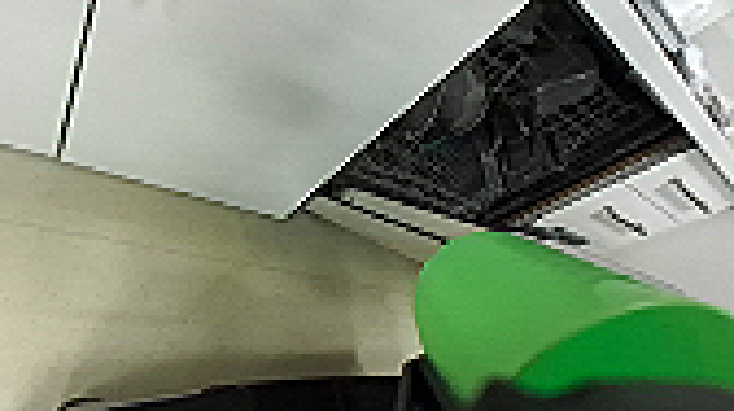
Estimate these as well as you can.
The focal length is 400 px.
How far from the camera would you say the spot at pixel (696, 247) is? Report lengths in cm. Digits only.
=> 123.9
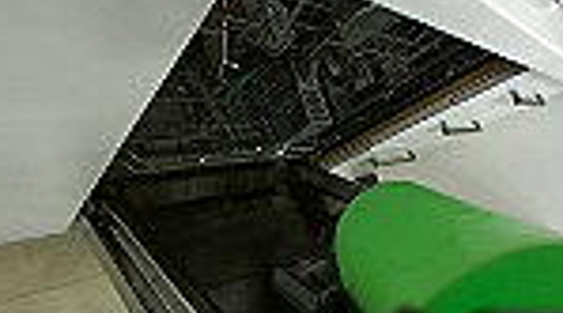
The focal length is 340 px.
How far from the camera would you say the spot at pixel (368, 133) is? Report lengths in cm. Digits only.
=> 88.8
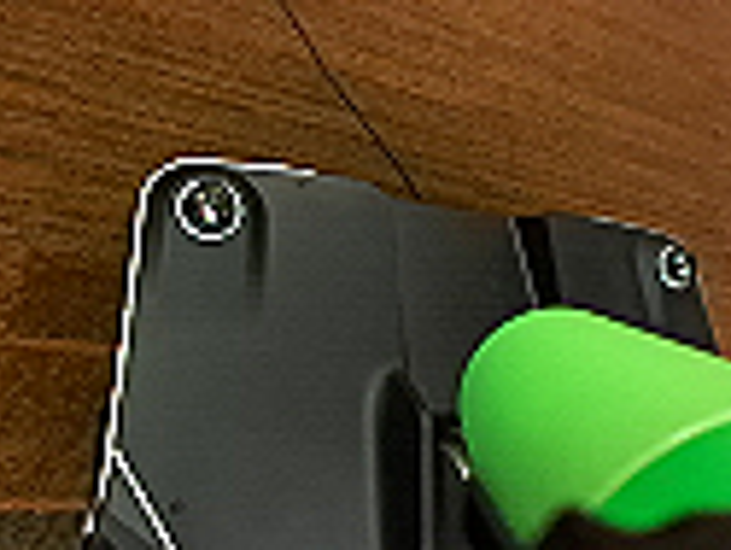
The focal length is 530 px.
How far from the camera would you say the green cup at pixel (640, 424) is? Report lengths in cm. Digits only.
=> 12.2
